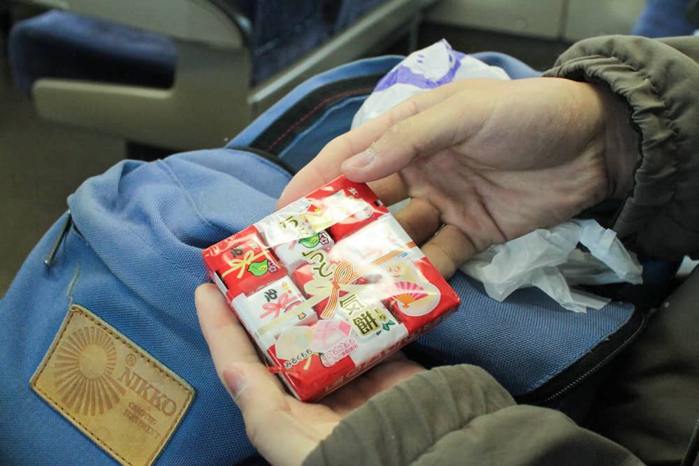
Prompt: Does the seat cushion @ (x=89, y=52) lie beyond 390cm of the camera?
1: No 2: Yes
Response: 1

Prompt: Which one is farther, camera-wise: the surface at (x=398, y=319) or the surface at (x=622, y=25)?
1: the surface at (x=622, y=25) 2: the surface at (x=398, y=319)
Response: 1

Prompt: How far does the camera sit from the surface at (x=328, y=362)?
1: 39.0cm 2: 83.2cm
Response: 2

